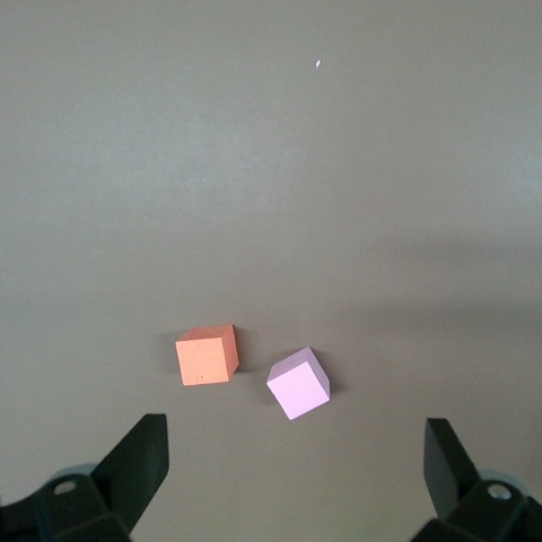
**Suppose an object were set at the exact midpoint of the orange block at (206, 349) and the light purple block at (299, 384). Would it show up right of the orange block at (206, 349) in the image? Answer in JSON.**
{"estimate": "yes"}

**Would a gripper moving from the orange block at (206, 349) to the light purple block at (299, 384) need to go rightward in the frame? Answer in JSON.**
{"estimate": "yes"}

